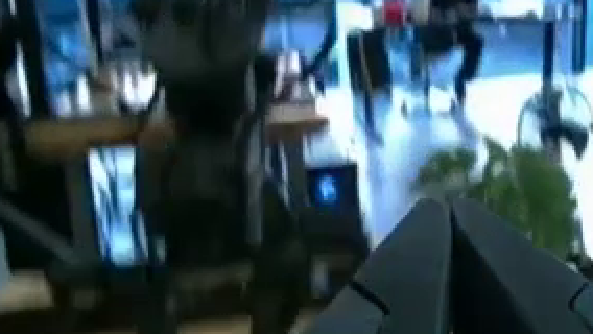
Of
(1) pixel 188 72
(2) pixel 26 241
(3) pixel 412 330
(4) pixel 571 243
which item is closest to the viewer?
(3) pixel 412 330

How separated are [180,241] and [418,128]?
13.219ft

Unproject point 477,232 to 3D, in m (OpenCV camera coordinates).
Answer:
(0.024, 0.009, 0.090)

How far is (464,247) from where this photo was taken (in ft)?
0.29

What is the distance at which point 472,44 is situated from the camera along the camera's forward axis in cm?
474.2

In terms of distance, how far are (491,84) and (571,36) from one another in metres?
0.70

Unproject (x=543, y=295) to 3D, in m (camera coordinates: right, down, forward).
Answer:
(0.026, 0.014, 0.070)

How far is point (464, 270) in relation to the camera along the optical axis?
88mm

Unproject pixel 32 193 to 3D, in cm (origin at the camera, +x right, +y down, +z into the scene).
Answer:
(-67.6, 6.4, 188.9)

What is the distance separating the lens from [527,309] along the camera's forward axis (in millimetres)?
68

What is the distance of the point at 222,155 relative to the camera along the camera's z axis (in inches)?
14.87

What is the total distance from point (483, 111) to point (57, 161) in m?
3.26

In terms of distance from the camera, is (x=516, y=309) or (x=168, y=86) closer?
(x=516, y=309)

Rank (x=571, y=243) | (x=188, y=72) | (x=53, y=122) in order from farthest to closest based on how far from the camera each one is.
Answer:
(x=53, y=122) → (x=571, y=243) → (x=188, y=72)

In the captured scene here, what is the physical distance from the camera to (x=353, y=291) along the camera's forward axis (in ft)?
0.24

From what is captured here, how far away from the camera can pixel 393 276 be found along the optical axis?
7.8cm

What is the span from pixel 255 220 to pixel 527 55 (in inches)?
187.45

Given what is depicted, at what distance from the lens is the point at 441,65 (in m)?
4.78

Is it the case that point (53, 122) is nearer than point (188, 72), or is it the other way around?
point (188, 72)

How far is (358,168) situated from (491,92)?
8.267 feet

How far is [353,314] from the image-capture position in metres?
0.07

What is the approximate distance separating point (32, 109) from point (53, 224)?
31.5 centimetres

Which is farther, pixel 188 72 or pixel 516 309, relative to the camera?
pixel 188 72
